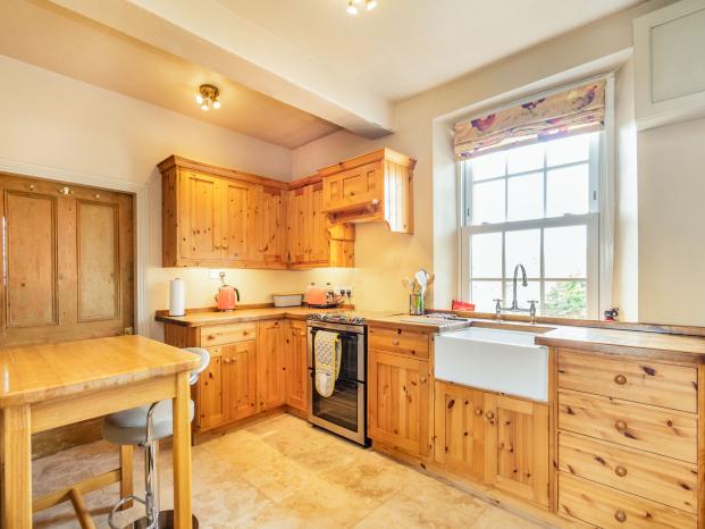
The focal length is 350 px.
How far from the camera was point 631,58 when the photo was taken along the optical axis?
6.75ft

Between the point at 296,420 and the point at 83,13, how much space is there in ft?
10.3

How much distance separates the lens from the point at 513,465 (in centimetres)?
188

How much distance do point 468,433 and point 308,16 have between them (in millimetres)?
2672

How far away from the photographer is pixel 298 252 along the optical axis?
3774mm

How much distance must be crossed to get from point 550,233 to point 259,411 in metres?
2.82

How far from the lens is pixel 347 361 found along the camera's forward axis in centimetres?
277

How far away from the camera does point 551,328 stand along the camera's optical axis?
7.32ft

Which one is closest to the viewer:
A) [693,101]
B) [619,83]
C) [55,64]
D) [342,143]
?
[693,101]

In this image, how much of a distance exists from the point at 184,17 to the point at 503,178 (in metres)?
2.36

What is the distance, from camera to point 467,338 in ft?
6.90

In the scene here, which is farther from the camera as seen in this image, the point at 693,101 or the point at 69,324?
the point at 69,324

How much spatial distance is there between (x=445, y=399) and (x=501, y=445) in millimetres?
392

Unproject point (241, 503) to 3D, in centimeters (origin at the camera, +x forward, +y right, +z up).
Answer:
(204, -64, -138)

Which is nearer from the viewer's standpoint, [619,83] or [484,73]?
[619,83]

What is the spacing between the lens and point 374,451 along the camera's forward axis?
8.52ft

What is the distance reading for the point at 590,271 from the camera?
7.54 ft

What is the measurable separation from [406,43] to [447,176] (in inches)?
42.8

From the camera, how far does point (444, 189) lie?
9.78 ft

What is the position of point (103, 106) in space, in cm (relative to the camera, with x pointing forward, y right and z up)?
(291, -203, 129)

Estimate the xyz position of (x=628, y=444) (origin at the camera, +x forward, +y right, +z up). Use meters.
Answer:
(1.54, 1.25, -0.81)

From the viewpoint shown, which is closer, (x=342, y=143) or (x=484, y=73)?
(x=484, y=73)

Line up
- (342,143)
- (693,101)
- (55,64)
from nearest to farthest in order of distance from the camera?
1. (693,101)
2. (55,64)
3. (342,143)
